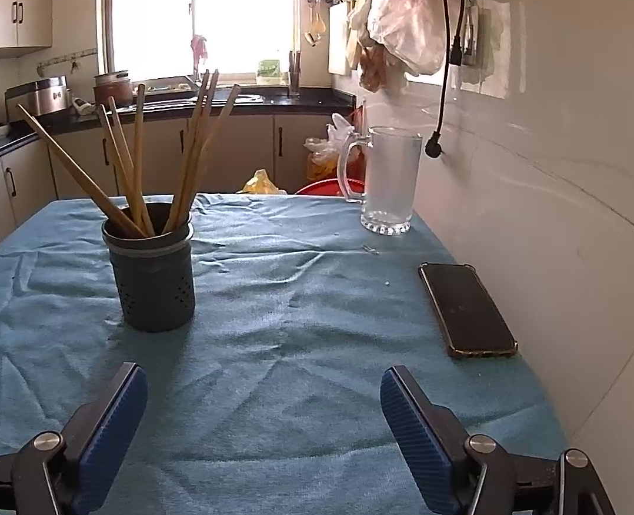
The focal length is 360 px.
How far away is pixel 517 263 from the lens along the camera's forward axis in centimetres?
49.5

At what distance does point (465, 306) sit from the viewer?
37.3cm

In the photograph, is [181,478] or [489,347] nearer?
[181,478]

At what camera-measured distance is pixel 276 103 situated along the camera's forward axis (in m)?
1.428

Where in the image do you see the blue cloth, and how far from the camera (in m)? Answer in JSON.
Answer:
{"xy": [269, 394], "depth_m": 0.265}

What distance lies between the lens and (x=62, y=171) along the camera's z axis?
137.9cm

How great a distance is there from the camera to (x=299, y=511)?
18.1 centimetres

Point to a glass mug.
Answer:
(387, 179)

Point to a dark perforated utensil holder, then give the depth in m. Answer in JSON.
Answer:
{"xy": [153, 276], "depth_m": 0.280}

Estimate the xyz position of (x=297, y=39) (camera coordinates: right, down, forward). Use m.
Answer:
(-0.066, -1.185, 1.710)

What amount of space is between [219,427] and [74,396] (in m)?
0.126

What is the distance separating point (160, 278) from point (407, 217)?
1.256 feet

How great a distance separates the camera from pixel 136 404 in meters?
0.094

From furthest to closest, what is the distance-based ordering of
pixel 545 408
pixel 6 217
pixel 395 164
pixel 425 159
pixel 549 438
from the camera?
1. pixel 6 217
2. pixel 425 159
3. pixel 395 164
4. pixel 545 408
5. pixel 549 438

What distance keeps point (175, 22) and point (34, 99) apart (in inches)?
37.18

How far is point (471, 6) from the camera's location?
50.5 centimetres

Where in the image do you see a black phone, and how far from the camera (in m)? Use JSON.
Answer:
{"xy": [466, 308], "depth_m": 0.371}

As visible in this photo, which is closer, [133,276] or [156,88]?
[133,276]

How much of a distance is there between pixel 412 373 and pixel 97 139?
1.615 meters

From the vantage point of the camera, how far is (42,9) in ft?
4.057

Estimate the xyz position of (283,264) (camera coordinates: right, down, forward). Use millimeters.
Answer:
(-41, 9, 433)
